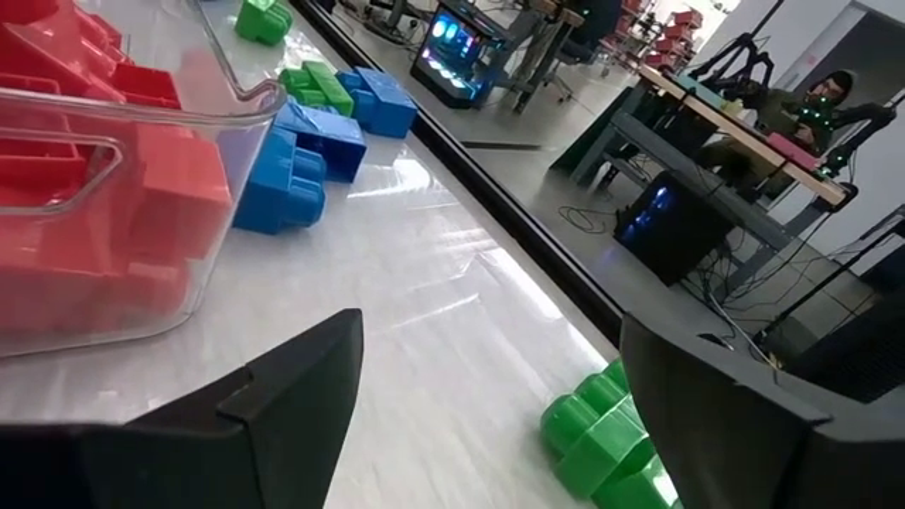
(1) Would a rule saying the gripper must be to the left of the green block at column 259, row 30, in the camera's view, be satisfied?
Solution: No.
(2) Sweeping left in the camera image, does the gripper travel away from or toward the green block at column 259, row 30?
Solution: Toward.
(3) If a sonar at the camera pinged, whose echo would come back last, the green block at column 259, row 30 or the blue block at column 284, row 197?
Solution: The green block.
